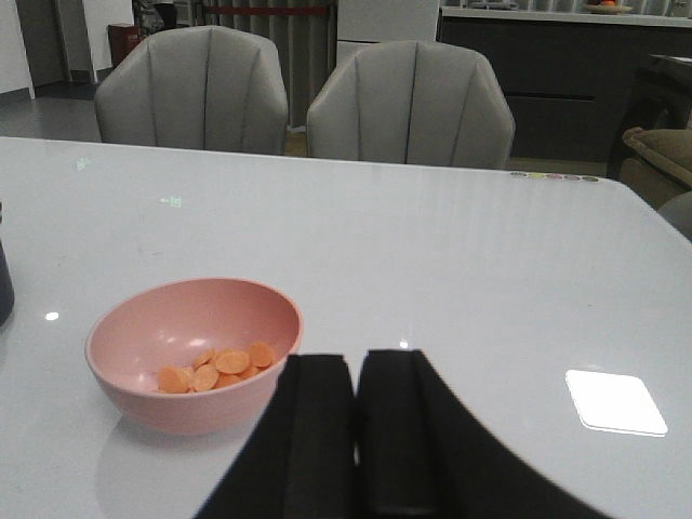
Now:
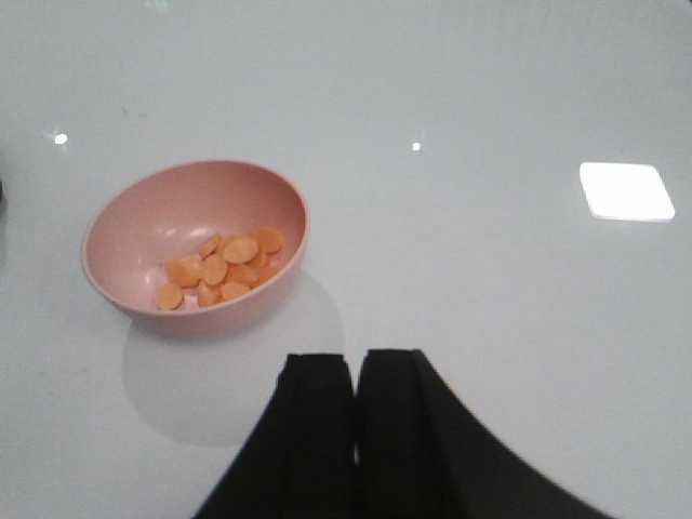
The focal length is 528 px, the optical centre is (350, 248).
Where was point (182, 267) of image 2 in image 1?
[174, 373]
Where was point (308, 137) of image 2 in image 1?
[305, 279]
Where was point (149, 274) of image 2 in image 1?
[143, 374]
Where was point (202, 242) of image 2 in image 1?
[196, 355]
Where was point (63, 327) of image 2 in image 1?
[45, 425]
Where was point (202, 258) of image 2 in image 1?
[194, 369]
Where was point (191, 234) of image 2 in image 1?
[188, 344]
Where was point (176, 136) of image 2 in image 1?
[185, 271]
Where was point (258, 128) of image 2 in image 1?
[261, 269]
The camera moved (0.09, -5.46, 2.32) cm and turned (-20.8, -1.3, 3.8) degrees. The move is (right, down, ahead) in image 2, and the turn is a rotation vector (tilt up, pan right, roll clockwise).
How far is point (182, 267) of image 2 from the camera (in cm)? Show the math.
Same point in image 1: (174, 373)
Lens distortion: small
With the camera's turn undone = (174, 373) rotated by (20.8, 1.3, -3.8) degrees = (193, 189)
Disparity in y = 189 − 267 = -78 px
Pixels from centre = 189 − 248 = -59 px
Depth = (focal length × move down − pixels from centre × move ahead) / disparity = (528 × (-5.46) − (-59) × 2.32) / (-78) = (-2882.88 − (-136.88)) / (-78) = -2746 / (-78) = 35.2 cm
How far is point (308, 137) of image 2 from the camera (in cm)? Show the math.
Same point in image 1: (305, 279)
Lens distortion: small
With the camera's turn undone = (305, 279) rotated by (20.8, 1.3, -3.8) degrees = (311, 85)
Disparity in y = 85 − 137 = -52 px
Pixels from centre = 85 − 248 = -163 px
Depth = (focal length × move down − pixels from centre × move ahead) / disparity = (528 × (-5.46) − (-163) × 2.32) / (-52) = (-2882.88 − (-378.16)) / (-52) = -2504.72 / (-52) = 48.2 cm
